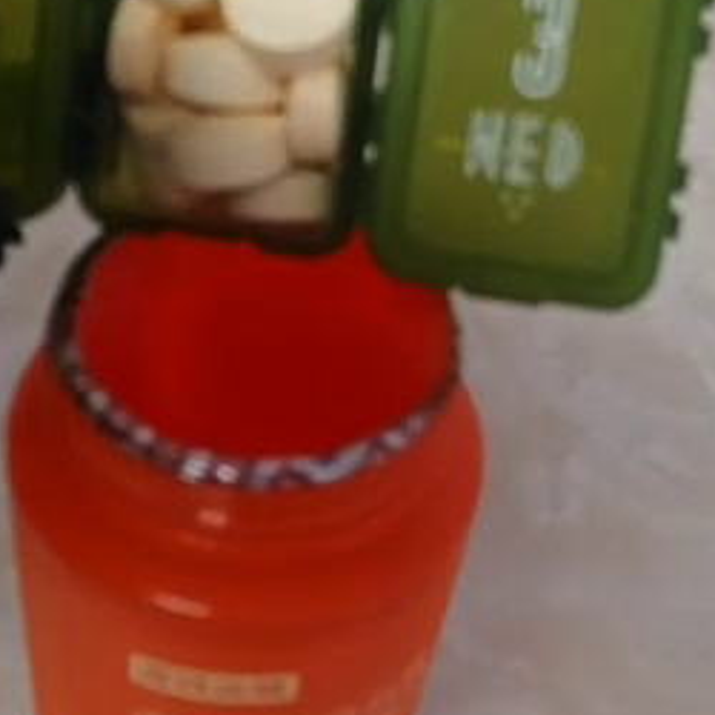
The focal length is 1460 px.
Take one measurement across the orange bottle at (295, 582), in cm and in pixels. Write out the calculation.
Actual size ≈ 4.7 cm
Opposite edges: (24, 582), (456, 582)
Size in pixels = 456 - 24 = 432 px
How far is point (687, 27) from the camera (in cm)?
13.2
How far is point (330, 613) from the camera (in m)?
0.146
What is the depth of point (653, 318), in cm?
30.1
